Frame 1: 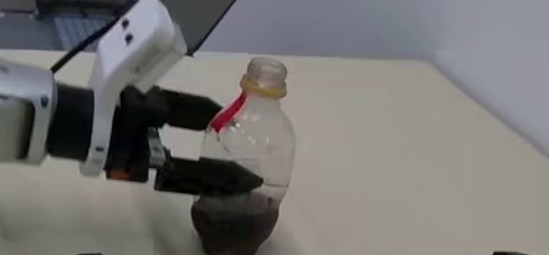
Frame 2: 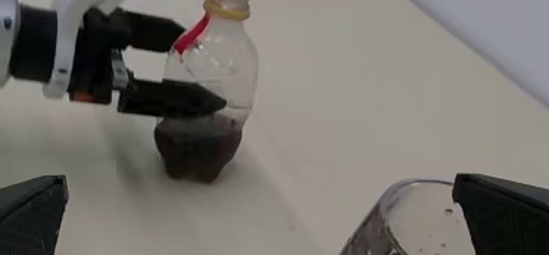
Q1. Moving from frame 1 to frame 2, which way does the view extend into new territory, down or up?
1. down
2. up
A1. 1

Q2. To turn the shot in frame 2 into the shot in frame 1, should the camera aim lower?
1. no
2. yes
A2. 1

